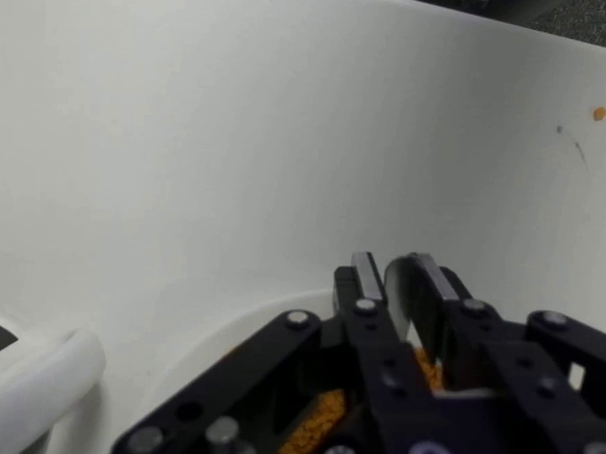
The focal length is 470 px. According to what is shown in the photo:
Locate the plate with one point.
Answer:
(253,317)

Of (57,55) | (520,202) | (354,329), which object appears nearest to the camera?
(354,329)

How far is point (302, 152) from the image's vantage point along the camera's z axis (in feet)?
0.638

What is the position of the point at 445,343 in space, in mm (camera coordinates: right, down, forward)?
(38, 31, 123)

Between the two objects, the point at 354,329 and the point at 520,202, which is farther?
the point at 520,202

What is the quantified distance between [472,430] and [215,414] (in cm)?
4.7

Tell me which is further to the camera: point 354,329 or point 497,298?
point 497,298

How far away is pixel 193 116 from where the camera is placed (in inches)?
7.45

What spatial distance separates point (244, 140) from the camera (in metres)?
0.192

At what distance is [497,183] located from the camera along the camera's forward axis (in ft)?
0.665

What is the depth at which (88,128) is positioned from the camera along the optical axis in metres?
0.186

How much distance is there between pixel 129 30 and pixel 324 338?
144mm

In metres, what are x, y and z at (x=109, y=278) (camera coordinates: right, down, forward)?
(-0.080, 0.021, 0.192)

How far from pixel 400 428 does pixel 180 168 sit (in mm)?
145

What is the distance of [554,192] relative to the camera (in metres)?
0.205

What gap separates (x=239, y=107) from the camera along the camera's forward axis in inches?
7.50

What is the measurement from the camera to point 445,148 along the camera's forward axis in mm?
199
